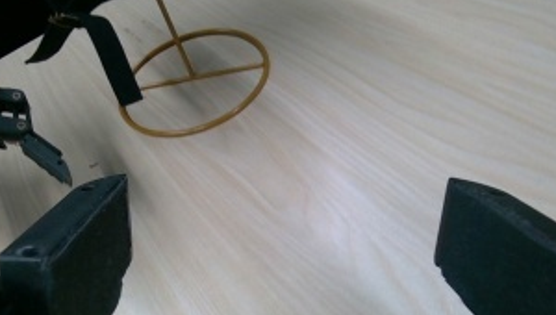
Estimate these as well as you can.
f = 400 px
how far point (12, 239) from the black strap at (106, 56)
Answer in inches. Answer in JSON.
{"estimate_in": 7.3}
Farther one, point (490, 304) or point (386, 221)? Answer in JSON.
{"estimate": "point (386, 221)"}
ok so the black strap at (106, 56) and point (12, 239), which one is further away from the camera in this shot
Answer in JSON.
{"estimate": "point (12, 239)"}
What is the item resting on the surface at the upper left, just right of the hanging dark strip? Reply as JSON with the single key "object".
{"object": "yellow-brown ring with inner bars"}
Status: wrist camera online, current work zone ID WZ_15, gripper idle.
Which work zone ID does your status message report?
The status message reports work zone ID WZ_15.
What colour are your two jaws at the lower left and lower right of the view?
Black or very dark grey
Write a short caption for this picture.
Robot gripper over a pale wood-grain surface
